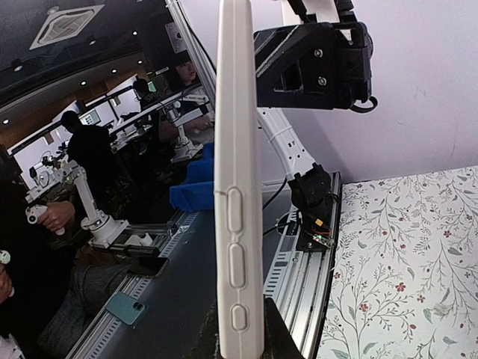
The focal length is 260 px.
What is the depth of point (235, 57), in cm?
7.2
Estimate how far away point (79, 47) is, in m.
3.611
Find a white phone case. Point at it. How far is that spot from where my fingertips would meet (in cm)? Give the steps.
Where the fingertips would meet: at (243, 308), depth ≈ 9.3 cm
White phone case: at (237, 198), depth ≈ 6.4 cm
Ahead = object depth - fingertip depth = 6.4 - 9.3 = -2.9 cm
Right of the fingertips ≈ -0.2 cm
Down from the fingertips ≈ -4.7 cm
Straight-line distance = sqrt(ahead^2 + right^2 + down^2) = sqrt((-2.9)^2 + (-0.2)^2 + (-4.7)^2) = 5.5 cm
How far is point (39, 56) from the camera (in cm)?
287.6
